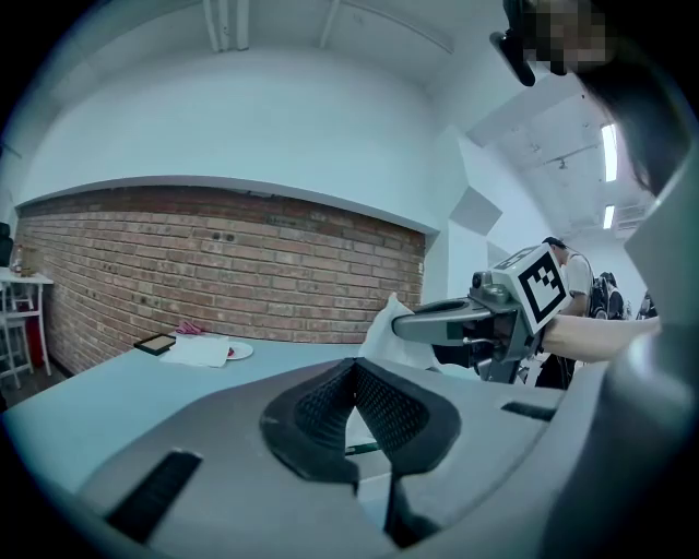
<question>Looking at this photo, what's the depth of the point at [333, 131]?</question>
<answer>Roughly 68.8 cm from the viewpoint.</answer>
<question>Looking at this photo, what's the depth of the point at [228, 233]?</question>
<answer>Roughly 64.9 cm from the viewpoint.</answer>
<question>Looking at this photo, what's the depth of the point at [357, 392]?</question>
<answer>Roughly 9.7 cm from the viewpoint.</answer>
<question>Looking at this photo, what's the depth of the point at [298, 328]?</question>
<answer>Roughly 73.5 cm from the viewpoint.</answer>
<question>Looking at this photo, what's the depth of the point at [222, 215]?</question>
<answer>Roughly 63.7 cm from the viewpoint.</answer>
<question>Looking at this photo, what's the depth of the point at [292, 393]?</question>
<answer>Roughly 6.2 cm from the viewpoint.</answer>
